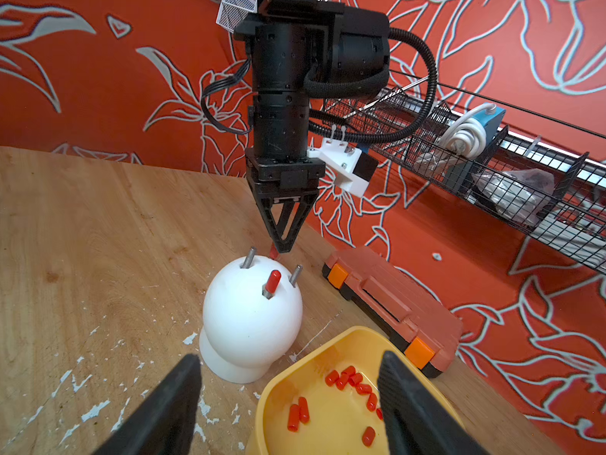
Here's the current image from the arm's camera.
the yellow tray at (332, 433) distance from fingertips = 27 centimeters
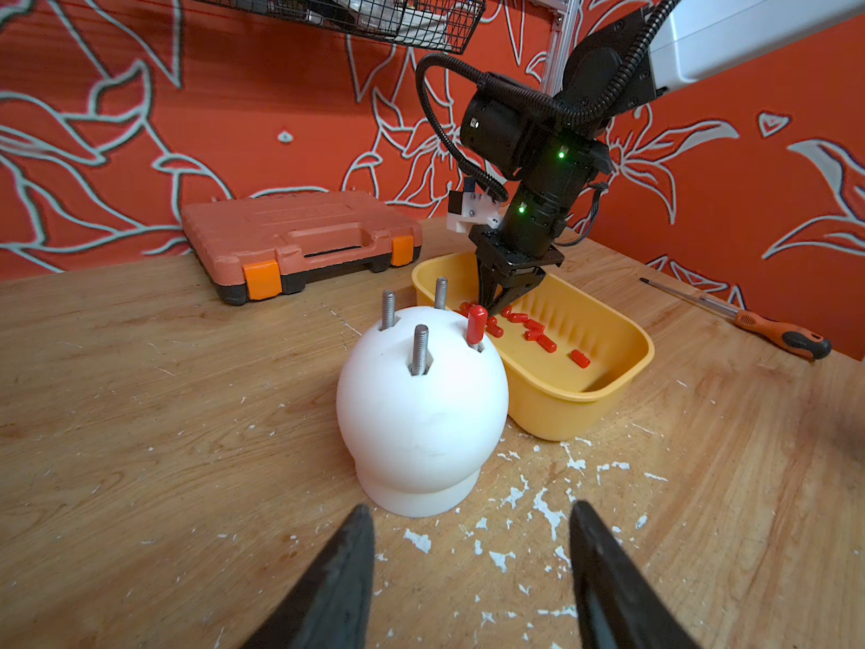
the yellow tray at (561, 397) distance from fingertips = 19 centimeters
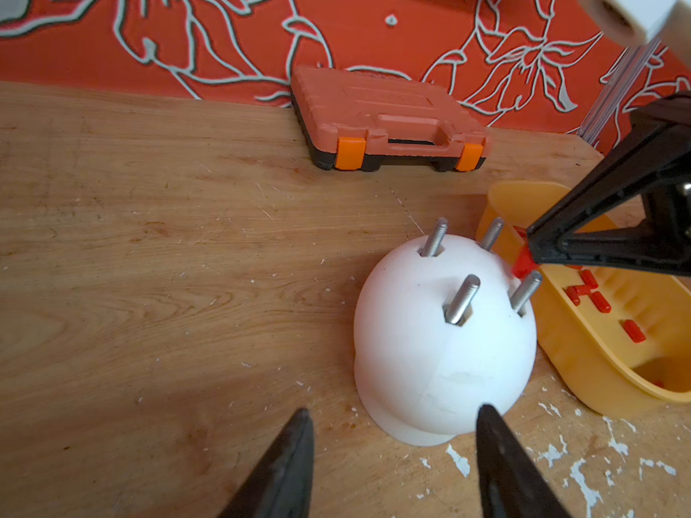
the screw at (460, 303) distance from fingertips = 8 centimeters
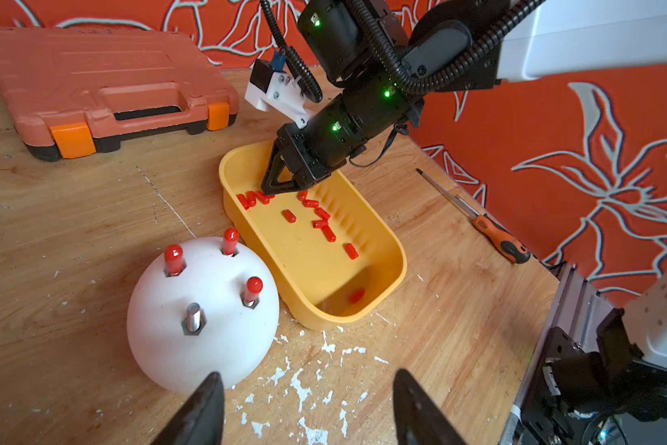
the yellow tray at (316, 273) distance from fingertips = 27 centimeters
